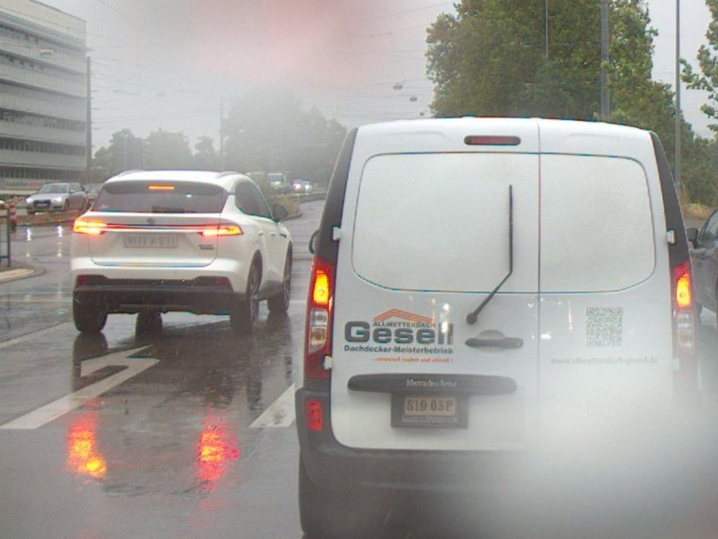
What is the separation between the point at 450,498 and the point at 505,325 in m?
0.69

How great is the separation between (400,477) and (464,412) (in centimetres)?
36

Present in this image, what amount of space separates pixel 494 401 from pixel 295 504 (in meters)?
0.88

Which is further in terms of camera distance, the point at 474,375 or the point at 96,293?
the point at 96,293

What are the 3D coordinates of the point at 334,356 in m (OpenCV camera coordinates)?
(-0.10, 0.34, 5.87)

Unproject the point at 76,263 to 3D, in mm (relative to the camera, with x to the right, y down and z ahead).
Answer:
(-2800, -61, 14626)

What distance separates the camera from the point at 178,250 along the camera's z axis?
14.4 metres

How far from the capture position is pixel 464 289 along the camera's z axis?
5756 millimetres

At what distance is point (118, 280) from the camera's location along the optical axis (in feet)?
47.5

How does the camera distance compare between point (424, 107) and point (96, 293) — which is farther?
point (96, 293)

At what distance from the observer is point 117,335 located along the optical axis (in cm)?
1460

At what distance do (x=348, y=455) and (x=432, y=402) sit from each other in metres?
0.39

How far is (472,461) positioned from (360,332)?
26.5 inches

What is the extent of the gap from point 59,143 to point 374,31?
30.3ft

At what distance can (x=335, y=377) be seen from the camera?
580cm

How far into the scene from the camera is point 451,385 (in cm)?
578

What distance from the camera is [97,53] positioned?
1444cm

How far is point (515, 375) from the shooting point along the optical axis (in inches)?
225

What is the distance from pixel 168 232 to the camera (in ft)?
47.4

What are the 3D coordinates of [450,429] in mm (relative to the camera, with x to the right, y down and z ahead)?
(373, 612, 5736)

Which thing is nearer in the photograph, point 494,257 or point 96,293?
point 494,257
